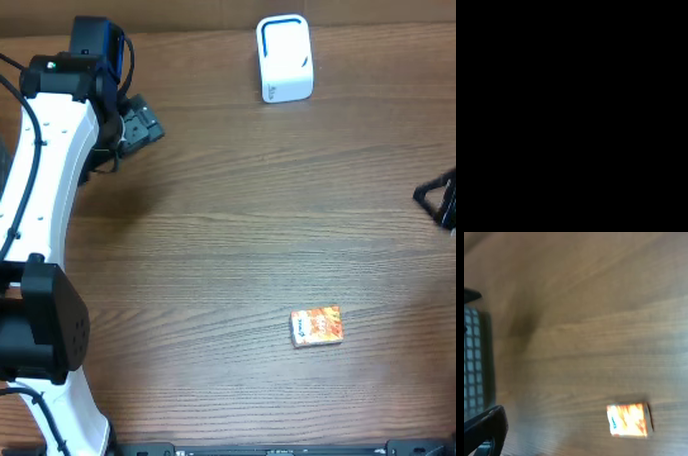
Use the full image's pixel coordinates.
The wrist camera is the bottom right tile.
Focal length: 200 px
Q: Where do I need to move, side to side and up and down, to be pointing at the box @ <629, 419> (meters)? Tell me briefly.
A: 0.045 m right and 0.192 m down to line up with the box @ <629, 419>.
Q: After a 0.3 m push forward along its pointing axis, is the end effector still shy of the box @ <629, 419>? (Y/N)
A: N
